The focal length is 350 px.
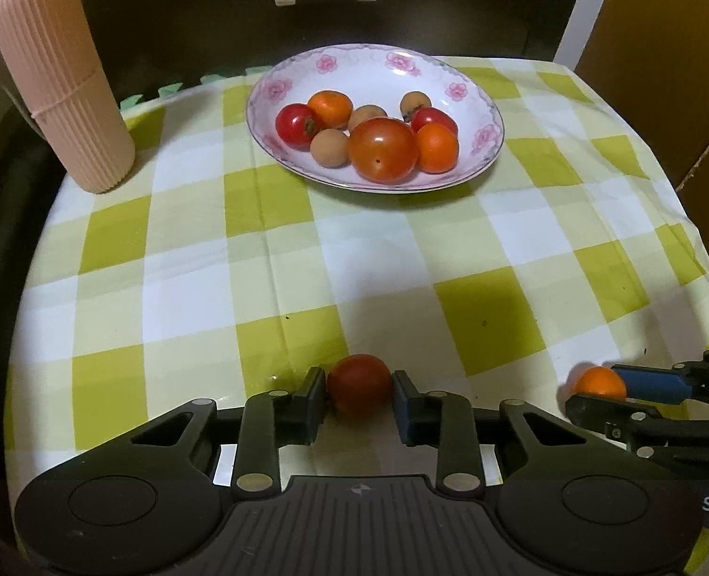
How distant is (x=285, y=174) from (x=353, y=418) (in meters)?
0.17

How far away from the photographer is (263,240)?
20.5 centimetres

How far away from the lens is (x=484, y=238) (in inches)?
8.46

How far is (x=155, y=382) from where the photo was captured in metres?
0.16

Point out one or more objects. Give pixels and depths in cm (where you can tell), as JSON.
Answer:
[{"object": "checked tablecloth", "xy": [314, 243], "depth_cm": 20.6}, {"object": "ribbed pink cylinder", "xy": [61, 84]}, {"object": "floral plate", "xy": [436, 73], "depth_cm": 25.8}]

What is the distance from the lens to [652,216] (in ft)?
0.74

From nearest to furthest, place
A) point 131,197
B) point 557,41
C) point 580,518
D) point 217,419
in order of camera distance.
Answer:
1. point 580,518
2. point 217,419
3. point 131,197
4. point 557,41

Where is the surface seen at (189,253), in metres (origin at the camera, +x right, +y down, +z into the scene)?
(-0.101, -0.021, 0.198)

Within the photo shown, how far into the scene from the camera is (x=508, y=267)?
20.6 centimetres

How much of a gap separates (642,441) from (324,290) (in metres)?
0.18

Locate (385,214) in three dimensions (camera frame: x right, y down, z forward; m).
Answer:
(0.020, -0.047, 0.219)

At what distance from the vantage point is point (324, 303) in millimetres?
189

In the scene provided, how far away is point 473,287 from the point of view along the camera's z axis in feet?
0.65

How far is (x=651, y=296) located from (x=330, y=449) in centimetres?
25.5

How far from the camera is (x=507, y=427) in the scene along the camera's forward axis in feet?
0.27

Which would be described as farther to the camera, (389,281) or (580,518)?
(389,281)

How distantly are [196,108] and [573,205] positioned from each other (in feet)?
1.07

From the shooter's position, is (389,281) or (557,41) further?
(557,41)
